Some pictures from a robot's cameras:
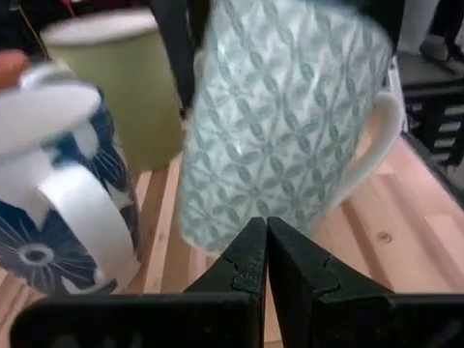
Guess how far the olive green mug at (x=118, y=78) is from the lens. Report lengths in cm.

Depth: 22.8 centimeters.

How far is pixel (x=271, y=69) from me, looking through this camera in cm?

Looks like 10.9 centimeters.

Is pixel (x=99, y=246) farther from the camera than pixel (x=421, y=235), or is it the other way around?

Pixel (x=421, y=235) sits farther back.

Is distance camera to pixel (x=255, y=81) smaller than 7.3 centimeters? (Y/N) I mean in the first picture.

N

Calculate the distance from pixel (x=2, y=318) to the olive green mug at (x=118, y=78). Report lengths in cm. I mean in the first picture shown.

approx 17.0 centimeters

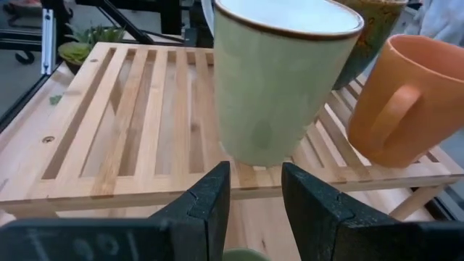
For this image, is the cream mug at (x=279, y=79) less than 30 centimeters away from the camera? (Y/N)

Y

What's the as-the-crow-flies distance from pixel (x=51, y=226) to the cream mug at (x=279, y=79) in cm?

13.2 centimeters

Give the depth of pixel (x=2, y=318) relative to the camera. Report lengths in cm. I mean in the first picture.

Roughly 18.5 centimeters from the viewpoint.

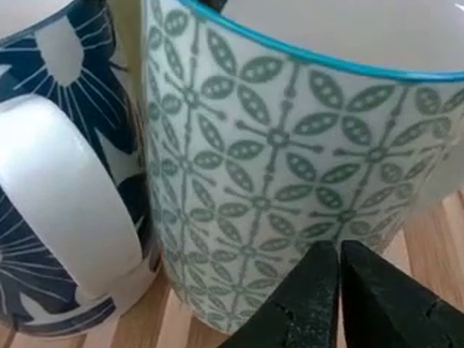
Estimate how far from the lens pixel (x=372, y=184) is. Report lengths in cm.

Its depth is about 9.9 centimeters.

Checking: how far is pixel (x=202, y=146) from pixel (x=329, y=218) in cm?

It comes to 3.2 centimeters.

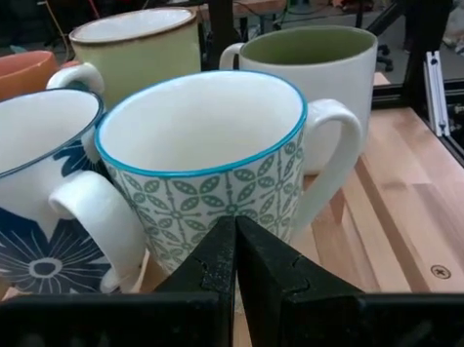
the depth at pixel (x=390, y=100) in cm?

The camera is 67.2 centimeters from pixel (x=390, y=100).

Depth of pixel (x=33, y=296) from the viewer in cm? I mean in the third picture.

Its depth is about 14.7 centimeters.

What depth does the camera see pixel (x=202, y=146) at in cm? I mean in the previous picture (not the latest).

About 10.3 centimeters.

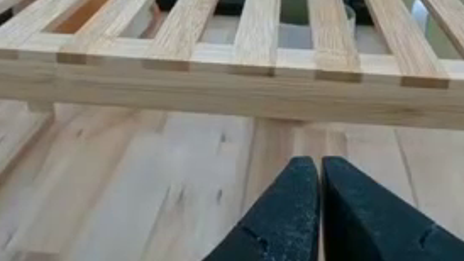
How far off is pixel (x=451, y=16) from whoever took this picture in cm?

I'd estimate 23.0 centimeters.

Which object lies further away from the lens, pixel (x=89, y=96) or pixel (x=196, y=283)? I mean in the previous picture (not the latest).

Pixel (x=89, y=96).

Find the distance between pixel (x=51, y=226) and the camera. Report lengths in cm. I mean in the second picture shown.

Roughly 3.6 centimeters.

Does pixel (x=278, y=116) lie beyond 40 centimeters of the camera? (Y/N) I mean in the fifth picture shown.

N

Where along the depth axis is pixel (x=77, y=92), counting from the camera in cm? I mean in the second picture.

Around 25.9 centimeters.

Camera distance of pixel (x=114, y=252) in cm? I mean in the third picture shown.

I'd estimate 10.6 centimeters.

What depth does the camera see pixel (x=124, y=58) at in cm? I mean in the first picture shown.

About 22.1 centimeters.

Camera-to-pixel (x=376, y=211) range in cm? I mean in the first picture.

I'd estimate 22.0 centimeters.

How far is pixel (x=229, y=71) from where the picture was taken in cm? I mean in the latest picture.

The depth is 17.4 centimeters.

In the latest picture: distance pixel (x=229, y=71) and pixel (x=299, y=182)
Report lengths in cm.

Close to 8.6 centimeters.

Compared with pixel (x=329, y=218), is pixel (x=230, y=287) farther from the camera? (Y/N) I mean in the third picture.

Y

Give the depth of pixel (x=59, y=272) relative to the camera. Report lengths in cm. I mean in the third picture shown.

I'd estimate 14.1 centimeters.

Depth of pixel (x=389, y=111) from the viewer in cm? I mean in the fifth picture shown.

Its depth is about 17.5 centimeters.

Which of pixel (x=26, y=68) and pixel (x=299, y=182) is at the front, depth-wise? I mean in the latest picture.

Pixel (x=299, y=182), it seems.

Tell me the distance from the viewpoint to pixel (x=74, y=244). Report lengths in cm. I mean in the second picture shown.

That's 3.6 centimeters.

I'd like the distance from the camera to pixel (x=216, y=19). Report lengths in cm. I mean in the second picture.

It's roughly 15.0 centimeters from the lens.

